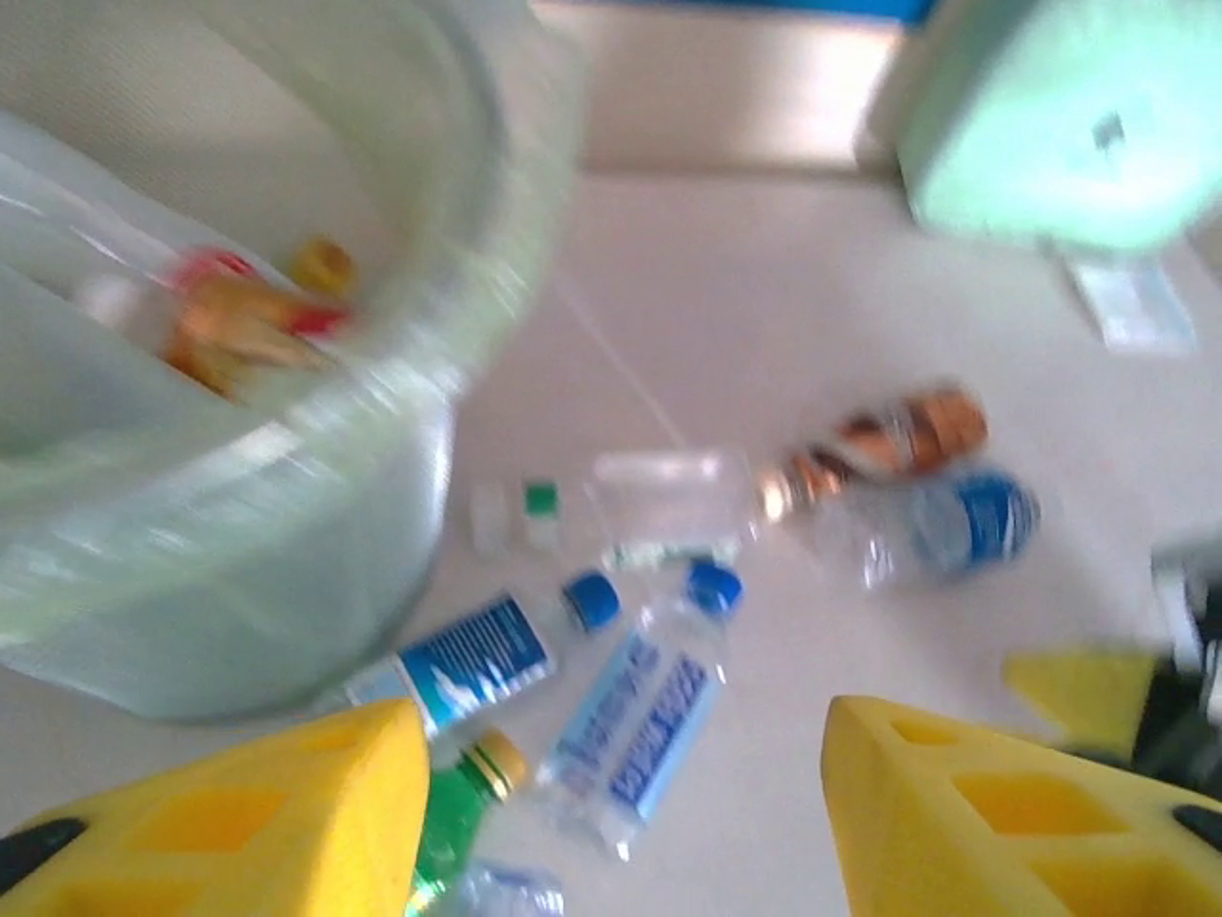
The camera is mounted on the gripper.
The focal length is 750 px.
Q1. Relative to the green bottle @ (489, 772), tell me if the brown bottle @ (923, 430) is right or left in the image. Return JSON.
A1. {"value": "right"}

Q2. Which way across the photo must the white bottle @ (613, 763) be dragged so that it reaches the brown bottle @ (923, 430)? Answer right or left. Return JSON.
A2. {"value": "right"}

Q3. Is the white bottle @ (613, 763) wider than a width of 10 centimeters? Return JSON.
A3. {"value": false}

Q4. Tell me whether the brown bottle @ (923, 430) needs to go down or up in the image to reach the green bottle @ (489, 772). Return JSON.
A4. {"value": "down"}

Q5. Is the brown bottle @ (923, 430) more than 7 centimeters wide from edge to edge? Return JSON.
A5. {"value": false}

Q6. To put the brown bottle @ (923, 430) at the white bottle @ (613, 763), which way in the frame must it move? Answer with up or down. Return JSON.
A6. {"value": "down"}

